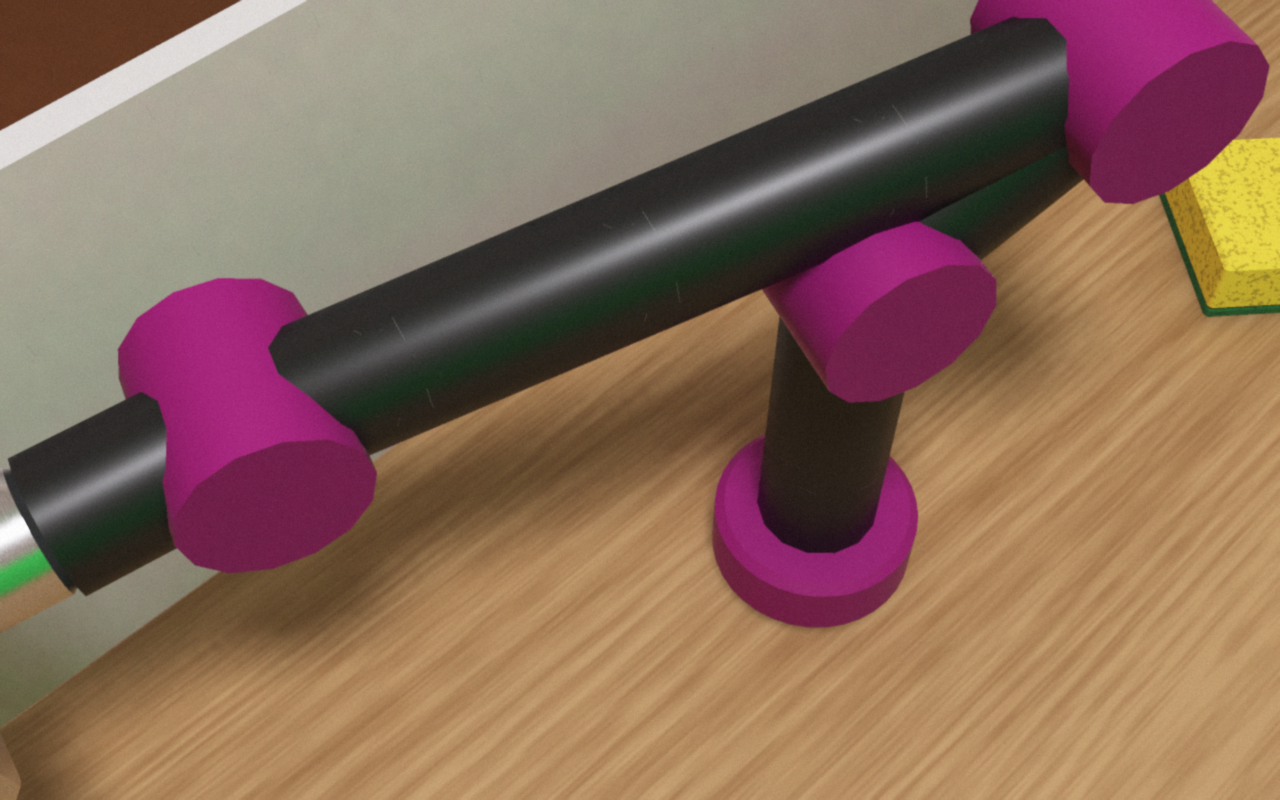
<question>Could you check which is nearer to the camera, the spot at (881, 517) or the spot at (105, 529)?
[A] the spot at (105, 529) [B] the spot at (881, 517)</question>
<answer>[A] the spot at (105, 529)</answer>
<question>At what distance from the camera does the spot at (177, 0) appear?
[A] 1903mm [B] 3311mm [C] 1094mm</question>
<answer>[A] 1903mm</answer>
<question>How far from the spot at (881, 517) is the spot at (405, 173)?
[A] 326mm [B] 191mm [C] 111mm</question>
<answer>[A] 326mm</answer>
<question>Say the depth of the spot at (53, 294).
[A] 713mm [B] 1250mm</question>
<answer>[A] 713mm</answer>
<question>The spot at (405, 173) is how far from the camera?
[A] 1500mm [B] 839mm</question>
<answer>[B] 839mm</answer>
<question>Could you estimate how far the spot at (529, 480) is from the camera?
[A] 732mm [B] 336mm [C] 496mm</question>
<answer>[A] 732mm</answer>
